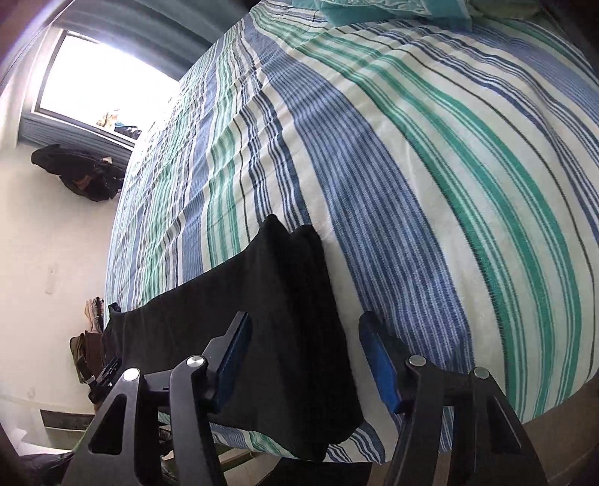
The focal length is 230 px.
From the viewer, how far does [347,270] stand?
0.131 m

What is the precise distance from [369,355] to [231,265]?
4.81 inches

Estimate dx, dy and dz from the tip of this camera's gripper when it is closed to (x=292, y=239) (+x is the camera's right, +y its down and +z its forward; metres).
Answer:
(-0.007, -0.047, 0.007)

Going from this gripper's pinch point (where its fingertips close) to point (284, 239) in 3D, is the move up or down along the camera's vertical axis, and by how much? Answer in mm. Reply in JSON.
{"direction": "up", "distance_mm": 47}

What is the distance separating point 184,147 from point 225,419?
547 mm

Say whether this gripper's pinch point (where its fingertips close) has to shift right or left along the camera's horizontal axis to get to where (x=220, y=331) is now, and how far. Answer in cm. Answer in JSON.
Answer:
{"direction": "left", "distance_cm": 6.8}

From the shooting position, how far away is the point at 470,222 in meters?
0.088

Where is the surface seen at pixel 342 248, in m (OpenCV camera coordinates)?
(0.023, -0.005, 0.136)

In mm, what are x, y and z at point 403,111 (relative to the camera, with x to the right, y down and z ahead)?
(71, -102, 127)

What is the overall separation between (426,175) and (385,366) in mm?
100

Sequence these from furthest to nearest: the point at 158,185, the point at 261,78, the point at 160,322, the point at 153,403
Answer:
the point at 158,185, the point at 261,78, the point at 160,322, the point at 153,403

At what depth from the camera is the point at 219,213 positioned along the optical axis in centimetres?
23.7

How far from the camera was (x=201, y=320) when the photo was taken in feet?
0.619

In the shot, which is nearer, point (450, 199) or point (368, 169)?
point (450, 199)

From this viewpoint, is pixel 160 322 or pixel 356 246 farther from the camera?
pixel 160 322

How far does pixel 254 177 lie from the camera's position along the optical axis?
0.212 metres

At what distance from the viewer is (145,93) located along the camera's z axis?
198.0 centimetres

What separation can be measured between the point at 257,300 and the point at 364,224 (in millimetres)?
79

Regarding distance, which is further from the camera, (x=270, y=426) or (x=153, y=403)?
(x=270, y=426)

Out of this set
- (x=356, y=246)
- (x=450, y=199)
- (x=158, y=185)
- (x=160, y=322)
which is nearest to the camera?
(x=450, y=199)

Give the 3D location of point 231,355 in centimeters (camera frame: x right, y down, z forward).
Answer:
(-2.8, 3.8, 8.1)

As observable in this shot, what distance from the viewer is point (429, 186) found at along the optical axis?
0.107 metres

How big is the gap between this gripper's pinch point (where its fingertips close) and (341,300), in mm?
24

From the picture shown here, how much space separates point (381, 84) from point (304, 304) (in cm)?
18.2

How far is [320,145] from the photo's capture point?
0.168 metres

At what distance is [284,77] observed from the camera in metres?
0.242

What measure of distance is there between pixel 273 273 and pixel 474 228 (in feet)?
0.352
